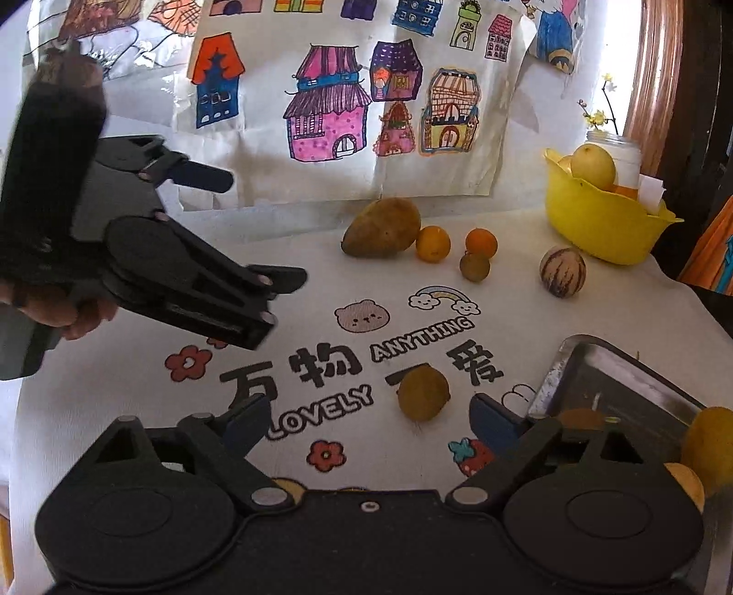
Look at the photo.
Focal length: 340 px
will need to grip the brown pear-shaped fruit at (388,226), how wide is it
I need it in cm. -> ~6.3 cm
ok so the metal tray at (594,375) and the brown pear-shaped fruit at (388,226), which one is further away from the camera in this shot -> the brown pear-shaped fruit
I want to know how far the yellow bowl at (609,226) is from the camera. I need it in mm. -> ~314 mm
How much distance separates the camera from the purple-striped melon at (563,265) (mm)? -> ~274 mm
